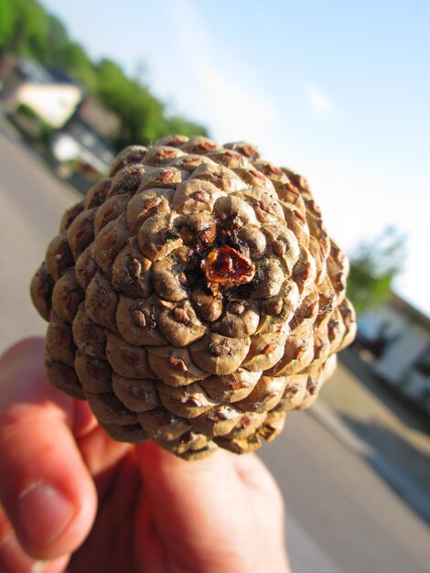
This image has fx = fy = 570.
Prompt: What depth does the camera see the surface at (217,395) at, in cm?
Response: 10.5 cm

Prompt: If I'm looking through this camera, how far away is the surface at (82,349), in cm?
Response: 10.6 cm

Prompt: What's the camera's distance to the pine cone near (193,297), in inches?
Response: 4.1 in

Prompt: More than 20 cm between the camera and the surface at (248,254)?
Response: No

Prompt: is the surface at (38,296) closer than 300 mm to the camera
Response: Yes

